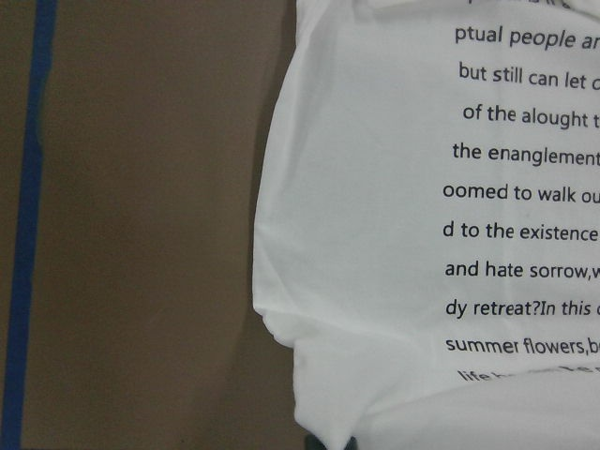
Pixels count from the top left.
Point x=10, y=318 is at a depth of 9 in.
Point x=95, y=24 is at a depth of 9 in.
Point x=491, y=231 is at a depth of 10 in.
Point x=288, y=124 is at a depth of 9 in.
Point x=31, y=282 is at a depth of 9 in.
